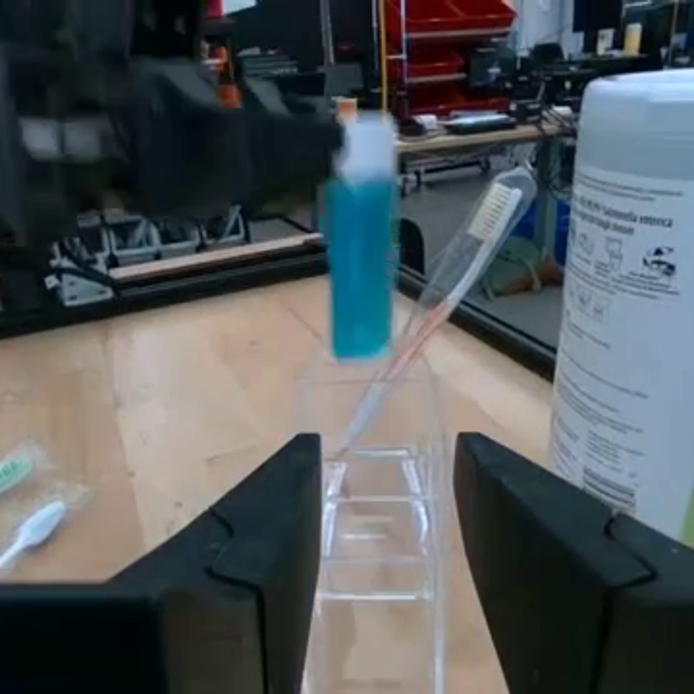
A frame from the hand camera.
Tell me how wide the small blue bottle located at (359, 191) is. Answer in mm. About 25 millimeters.
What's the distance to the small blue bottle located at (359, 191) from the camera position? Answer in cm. Approximately 23.3 centimeters.
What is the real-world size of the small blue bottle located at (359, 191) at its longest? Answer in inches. I'd put the small blue bottle located at (359, 191) at 3.6 inches.
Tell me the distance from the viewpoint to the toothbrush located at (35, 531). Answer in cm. Somewhere near 33.7 centimeters.
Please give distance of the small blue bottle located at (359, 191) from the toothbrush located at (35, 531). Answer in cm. Looks like 25.4 centimeters.
